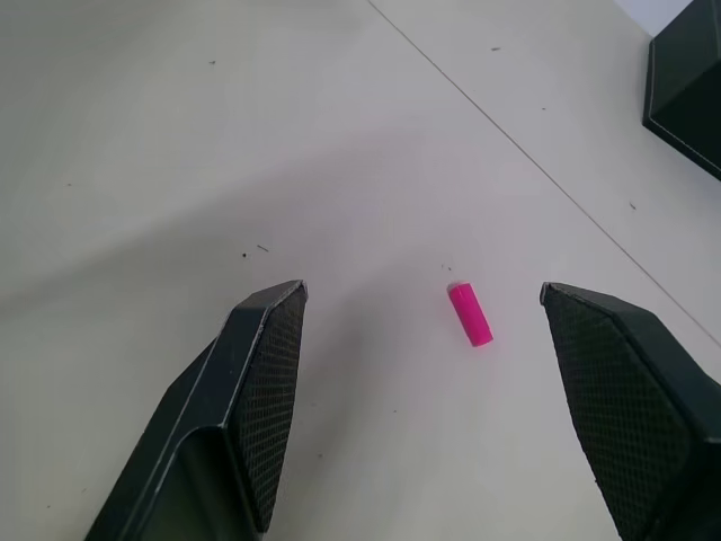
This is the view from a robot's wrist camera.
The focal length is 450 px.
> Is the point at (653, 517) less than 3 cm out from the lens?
no
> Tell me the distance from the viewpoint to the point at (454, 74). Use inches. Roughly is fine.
roughly 13 in
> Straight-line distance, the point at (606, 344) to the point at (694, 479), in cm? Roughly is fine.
roughly 2 cm
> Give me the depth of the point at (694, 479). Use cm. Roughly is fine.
roughly 6 cm
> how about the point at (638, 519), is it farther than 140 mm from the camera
no
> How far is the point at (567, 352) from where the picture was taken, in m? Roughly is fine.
roughly 0.09 m
